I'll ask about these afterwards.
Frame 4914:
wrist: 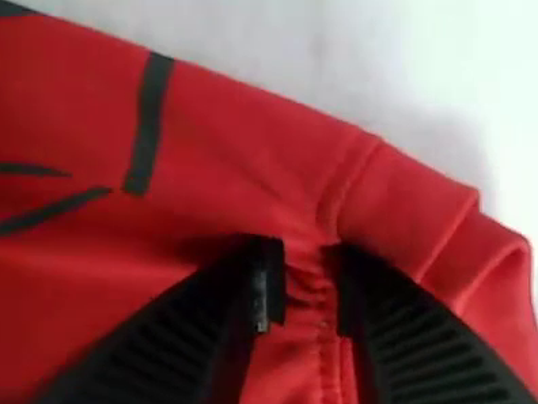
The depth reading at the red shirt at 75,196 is 10.9 cm.
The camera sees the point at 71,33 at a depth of 9.7 cm.
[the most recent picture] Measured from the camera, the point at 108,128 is 10.2 cm away.
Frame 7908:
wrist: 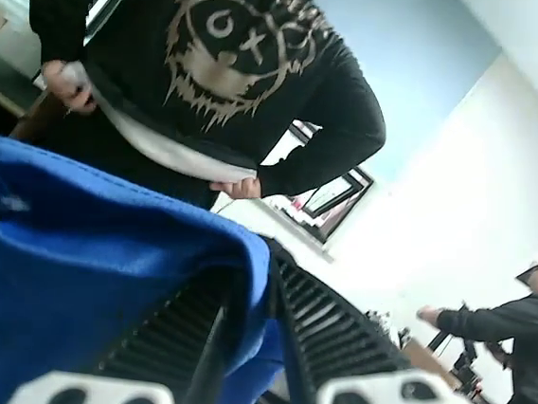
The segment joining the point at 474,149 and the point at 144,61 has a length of 249.5 cm.
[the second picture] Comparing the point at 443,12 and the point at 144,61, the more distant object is the point at 443,12.
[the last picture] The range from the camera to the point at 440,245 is 282.9 cm.
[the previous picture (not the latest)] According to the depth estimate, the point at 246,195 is 10.9 cm from the camera.
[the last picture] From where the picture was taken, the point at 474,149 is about 276.5 cm away.
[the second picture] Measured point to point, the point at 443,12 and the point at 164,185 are 235.0 cm apart.
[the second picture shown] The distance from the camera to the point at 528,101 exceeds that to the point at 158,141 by 189.7 cm.
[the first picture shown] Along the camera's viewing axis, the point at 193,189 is 10.8 cm out.
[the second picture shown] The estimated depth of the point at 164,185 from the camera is 93.6 cm.
